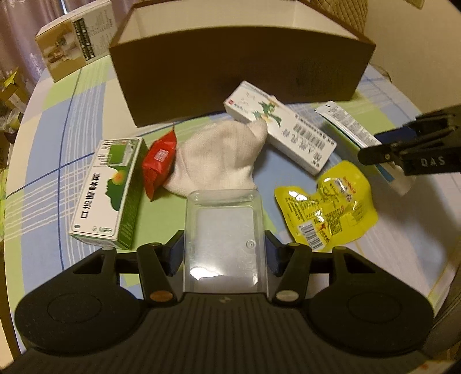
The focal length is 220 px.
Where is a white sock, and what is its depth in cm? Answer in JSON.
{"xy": [222, 158], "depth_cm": 18.9}
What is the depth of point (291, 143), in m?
0.207
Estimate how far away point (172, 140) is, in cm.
19.8
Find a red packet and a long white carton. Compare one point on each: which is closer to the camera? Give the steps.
Red packet: at (158, 161), depth ≈ 18.6 cm
Long white carton: at (282, 132), depth ≈ 21.0 cm
Depths: 18.6 < 21.0
Closer: red packet
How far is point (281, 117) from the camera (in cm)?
21.3
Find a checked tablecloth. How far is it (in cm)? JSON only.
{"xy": [72, 115], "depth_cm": 27.5}
